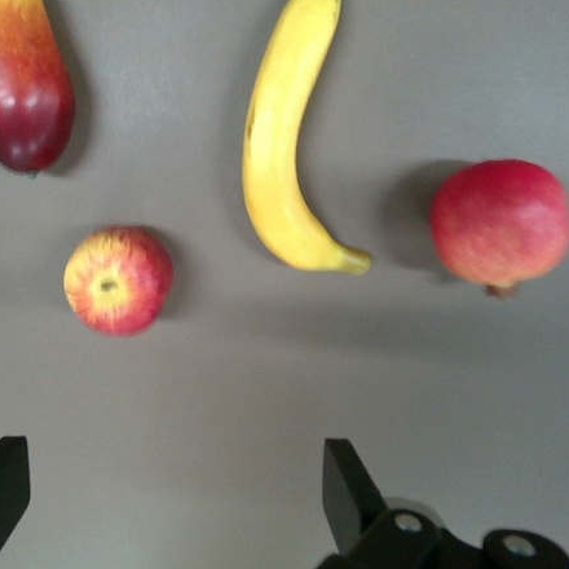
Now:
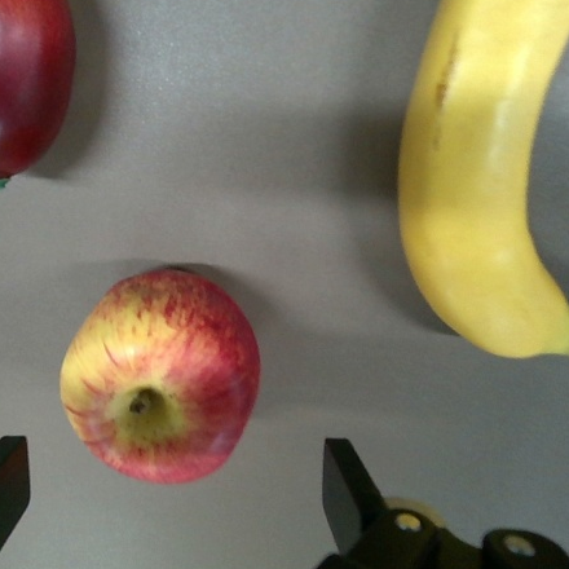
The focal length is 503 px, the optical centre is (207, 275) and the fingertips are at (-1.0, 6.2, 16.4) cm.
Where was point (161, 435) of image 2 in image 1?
[116, 302]
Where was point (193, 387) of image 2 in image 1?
[132, 276]
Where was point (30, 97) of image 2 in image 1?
[51, 132]
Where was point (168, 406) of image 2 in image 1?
[120, 287]
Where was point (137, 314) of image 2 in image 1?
[105, 240]
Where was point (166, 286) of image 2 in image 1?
[120, 229]
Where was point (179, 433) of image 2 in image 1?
[125, 301]
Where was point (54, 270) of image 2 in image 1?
[59, 230]
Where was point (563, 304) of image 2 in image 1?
[327, 239]
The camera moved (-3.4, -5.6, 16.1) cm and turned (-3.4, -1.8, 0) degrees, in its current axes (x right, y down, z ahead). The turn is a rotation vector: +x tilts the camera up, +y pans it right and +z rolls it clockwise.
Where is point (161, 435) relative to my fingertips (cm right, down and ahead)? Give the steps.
Same point in image 1: (116, 302)
Lens distortion: small
With the camera's turn undone = (116, 302) rotated by (3.4, 1.8, 0) degrees = (132, 272)
Parallax in y = 272 − 435 = -163 px
Pixels from centre = 272 − 275 = -3 px
Depth = (focal length × move down − pixels from centre × move ahead) ÷ parallax = (503 × (-5.6) − (-3) × 16.1) ÷ (-163) = (-2816.8 − (-48.3)) ÷ (-163) = -2768.5 ÷ (-163) = 17.0 cm
Right of the camera = (x − centre x) × depth ÷ focal length = (161 − 207) × 17.0 ÷ 503 = -1.6 cm
Down from the camera = (y − centre y) × depth ÷ focal length = (435 − 275) × 17.0 ÷ 503 = 5.4 cm
Offset = (right, down, depth) − fingertips = (-1.6, 5.4, 17.0) − (-1.0, 6.2, 16.4) = (-0.6, -0.8, 0.6) cm
Would the fingertips close on that exact spot? maybe
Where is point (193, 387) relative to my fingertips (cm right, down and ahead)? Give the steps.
Same point in image 1: (132, 276)
Lens distortion: small
With the camera's turn undone = (132, 276) rotated by (3.4, 1.8, 0) degrees = (148, 246)
Parallax in y = 246 − 387 = -141 px
Pixels from centre = 246 − 275 = -29 px
Depth = (focal length × move down − pixels from centre × move ahead) ÷ parallax = (503 × (-5.6) − (-29) × 16.1) ÷ (-141) = (-2816.8 − (-466.9)) ÷ (-141) = -2349.9 ÷ (-141) = 16.7 cm
Right of the camera = (x − centre x) × depth ÷ focal length = (193 − 207) × 16.7 ÷ 503 = -0.5 cm
Down from the camera = (y − centre y) × depth ÷ focal length = (387 − 275) × 16.7 ÷ 503 = 3.7 cm
Offset = (right, down, depth) − fingertips = (-0.5, 3.7, 16.7) − (-1.0, 6.2, 16.4) = (0.5, -2.5, 0.3) cm
Would the fingertips close on that exact spot? no
